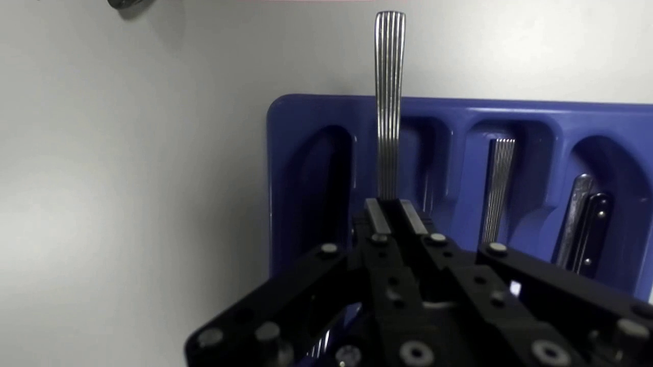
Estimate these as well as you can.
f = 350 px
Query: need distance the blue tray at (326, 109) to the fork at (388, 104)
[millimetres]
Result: It's about 103 mm.
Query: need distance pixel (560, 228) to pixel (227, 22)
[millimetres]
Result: It's about 333 mm.
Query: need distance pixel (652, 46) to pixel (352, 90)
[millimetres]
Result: It's about 219 mm.
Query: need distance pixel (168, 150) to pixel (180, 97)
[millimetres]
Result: It's about 52 mm.
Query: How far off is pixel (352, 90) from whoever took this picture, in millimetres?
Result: About 297 mm from the camera.
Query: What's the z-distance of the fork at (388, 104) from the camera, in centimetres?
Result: 16.3 cm from the camera.
